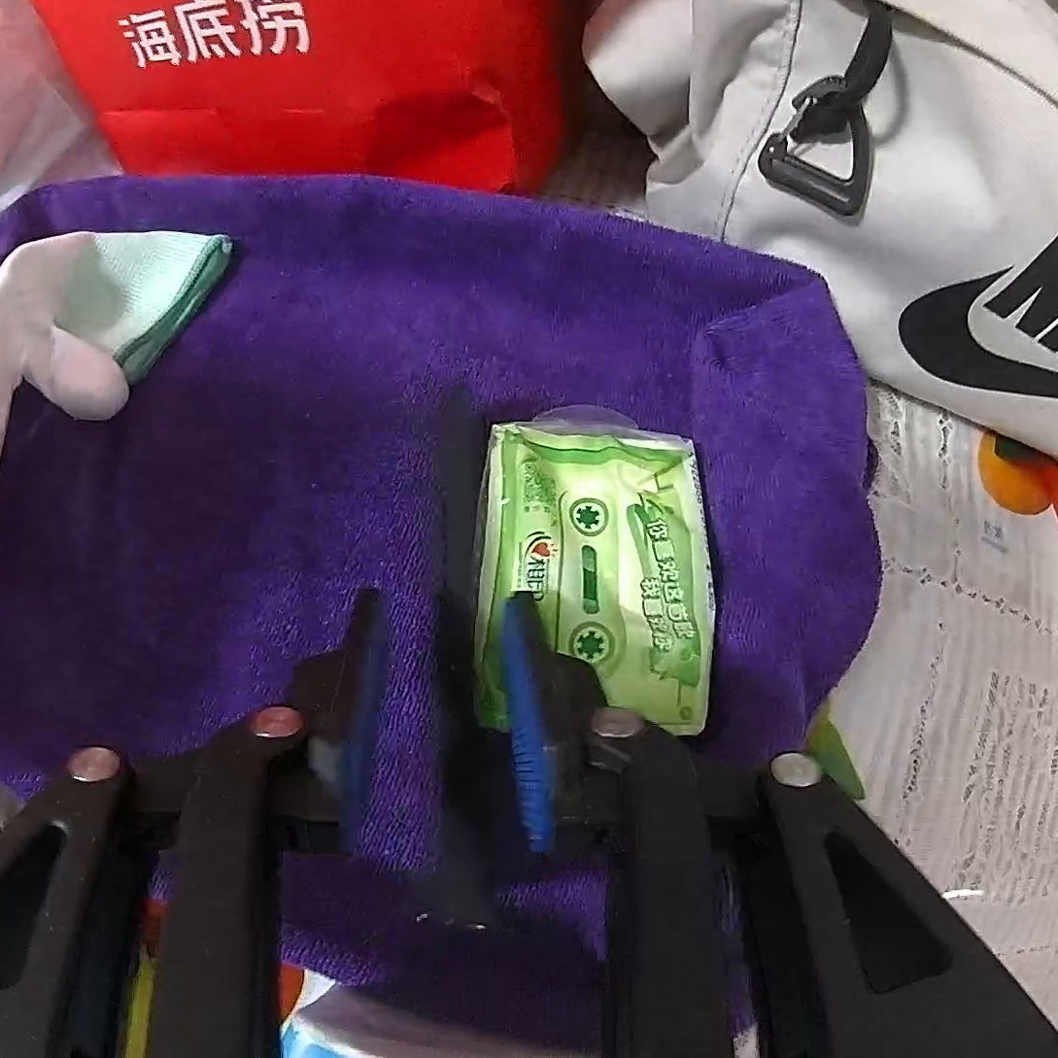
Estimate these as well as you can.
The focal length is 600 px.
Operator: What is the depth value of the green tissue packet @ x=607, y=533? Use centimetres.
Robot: Around 13 cm.
